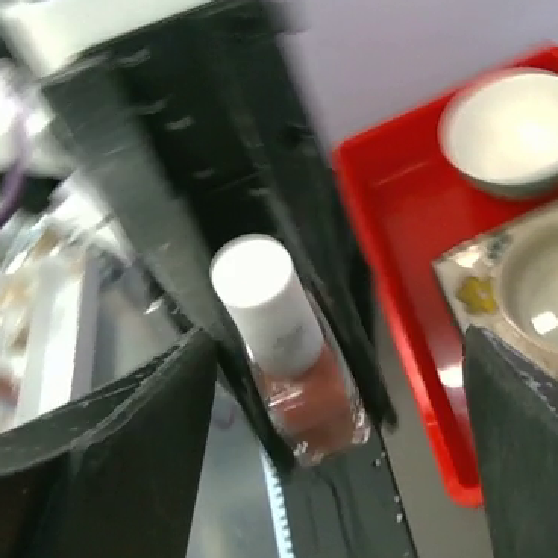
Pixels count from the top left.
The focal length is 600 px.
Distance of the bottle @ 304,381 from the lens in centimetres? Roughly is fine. 14
